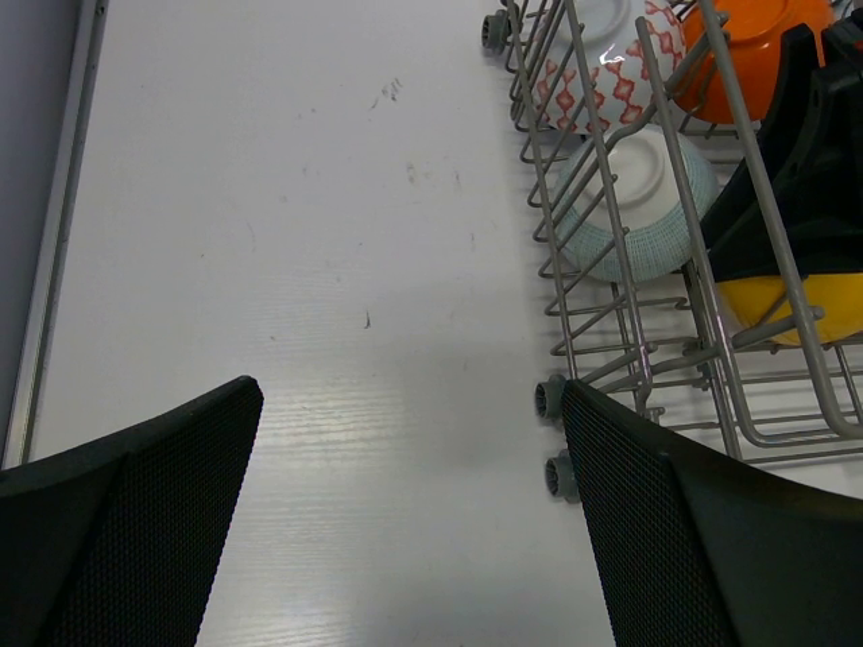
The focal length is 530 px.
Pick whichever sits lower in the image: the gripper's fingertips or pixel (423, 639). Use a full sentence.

In the image, pixel (423, 639) appears lower than the gripper's fingertips.

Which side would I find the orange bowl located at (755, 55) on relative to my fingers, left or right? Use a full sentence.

To reach the orange bowl located at (755, 55), the hand has to go right.

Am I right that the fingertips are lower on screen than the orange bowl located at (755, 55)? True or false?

True.

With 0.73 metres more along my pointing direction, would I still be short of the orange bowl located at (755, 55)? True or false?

False

